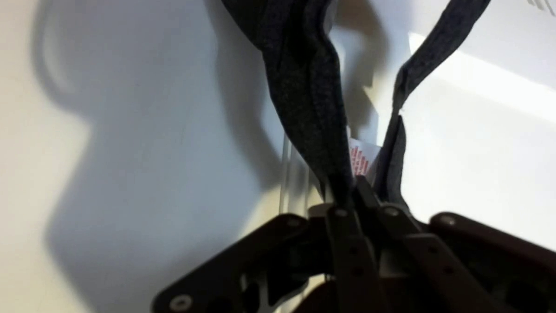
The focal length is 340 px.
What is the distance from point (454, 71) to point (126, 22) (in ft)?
0.93

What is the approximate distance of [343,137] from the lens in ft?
0.50

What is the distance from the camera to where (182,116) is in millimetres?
219

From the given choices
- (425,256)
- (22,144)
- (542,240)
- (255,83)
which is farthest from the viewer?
(542,240)

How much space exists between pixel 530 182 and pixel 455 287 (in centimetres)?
31.3

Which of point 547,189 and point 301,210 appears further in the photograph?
point 547,189

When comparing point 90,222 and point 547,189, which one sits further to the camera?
point 547,189

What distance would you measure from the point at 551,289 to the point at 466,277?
0.094 ft

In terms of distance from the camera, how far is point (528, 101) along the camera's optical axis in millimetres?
356

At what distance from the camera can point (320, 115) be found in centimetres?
15.3

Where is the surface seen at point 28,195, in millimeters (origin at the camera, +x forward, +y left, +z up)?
(179, 129, -20)

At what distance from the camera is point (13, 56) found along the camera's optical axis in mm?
194

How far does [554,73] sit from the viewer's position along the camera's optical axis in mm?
389

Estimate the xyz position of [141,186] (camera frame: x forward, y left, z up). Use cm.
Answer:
(20.0, 7.9, -1.7)

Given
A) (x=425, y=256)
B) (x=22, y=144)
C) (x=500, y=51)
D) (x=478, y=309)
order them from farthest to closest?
(x=500, y=51) → (x=22, y=144) → (x=425, y=256) → (x=478, y=309)

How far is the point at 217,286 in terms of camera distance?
0.09m

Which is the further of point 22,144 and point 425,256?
point 22,144

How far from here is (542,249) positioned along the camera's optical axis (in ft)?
0.34

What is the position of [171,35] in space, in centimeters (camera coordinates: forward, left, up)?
(23.3, 7.2, 8.2)

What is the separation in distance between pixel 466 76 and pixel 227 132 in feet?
0.81

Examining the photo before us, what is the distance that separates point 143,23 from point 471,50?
1.008 ft

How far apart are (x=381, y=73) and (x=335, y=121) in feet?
0.42

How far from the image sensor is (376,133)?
24.8 centimetres
